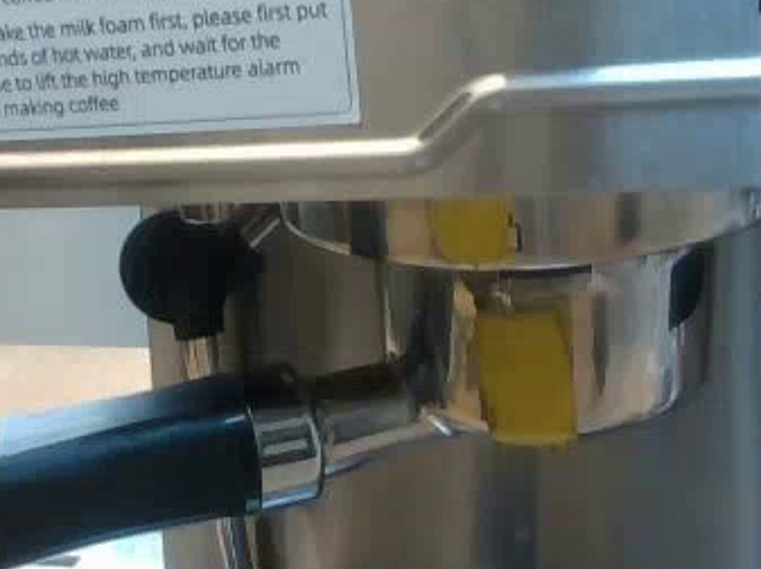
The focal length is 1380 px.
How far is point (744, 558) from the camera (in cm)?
32.2
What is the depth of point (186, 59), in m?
0.192
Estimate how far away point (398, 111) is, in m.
0.187
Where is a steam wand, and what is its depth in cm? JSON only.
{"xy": [238, 554], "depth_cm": 35.2}
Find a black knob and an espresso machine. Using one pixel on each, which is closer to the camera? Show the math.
Black knob: at (181, 272), depth ≈ 31.8 cm
Espresso machine: at (588, 12), depth ≈ 17.5 cm
Depths: 17.5 < 31.8
Closer to the camera: espresso machine
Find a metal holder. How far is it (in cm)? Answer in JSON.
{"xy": [565, 364], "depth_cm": 23.8}
